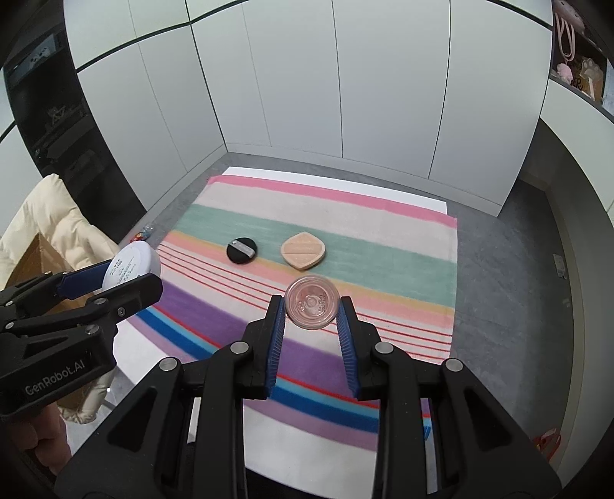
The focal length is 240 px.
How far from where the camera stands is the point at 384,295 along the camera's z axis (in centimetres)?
32.4

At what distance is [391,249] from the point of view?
372 mm

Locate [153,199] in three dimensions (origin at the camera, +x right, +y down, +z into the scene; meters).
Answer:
(-0.917, -0.254, 1.169)

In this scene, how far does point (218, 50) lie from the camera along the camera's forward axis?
36.62 inches

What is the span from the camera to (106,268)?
0.130 meters

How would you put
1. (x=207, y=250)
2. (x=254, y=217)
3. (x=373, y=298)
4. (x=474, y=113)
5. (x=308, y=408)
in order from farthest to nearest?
(x=474, y=113) > (x=254, y=217) > (x=207, y=250) > (x=373, y=298) > (x=308, y=408)

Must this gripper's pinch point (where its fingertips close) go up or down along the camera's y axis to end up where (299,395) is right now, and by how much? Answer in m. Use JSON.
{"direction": "down", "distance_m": 0.155}

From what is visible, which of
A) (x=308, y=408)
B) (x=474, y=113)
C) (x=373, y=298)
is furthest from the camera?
(x=474, y=113)

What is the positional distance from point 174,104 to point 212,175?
1.788ft

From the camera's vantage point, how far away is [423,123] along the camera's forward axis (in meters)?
0.843

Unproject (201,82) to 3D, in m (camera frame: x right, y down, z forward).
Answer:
(-0.674, -1.006, 1.123)

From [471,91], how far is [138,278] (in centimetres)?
108.0

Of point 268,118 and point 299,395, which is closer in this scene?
point 299,395

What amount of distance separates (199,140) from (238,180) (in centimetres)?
108.3

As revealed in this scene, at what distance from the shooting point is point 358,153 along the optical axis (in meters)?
1.137

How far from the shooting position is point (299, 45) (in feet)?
2.603

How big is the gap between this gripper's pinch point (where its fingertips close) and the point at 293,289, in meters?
0.014

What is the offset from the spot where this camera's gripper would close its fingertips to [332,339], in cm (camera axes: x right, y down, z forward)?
(3.1, 9.2, 16.4)

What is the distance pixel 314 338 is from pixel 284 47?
1172 millimetres

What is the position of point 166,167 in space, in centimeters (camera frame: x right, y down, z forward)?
(-84.6, -44.2, 117.5)

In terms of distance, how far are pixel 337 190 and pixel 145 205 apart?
3.959 ft

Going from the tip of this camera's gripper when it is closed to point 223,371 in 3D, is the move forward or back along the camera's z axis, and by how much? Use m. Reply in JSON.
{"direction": "back", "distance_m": 0.067}

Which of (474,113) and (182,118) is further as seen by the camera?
(182,118)

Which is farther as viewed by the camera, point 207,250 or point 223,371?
point 207,250

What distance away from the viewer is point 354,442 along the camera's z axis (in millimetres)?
202

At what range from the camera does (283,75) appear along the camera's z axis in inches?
37.48

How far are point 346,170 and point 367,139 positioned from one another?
247 mm
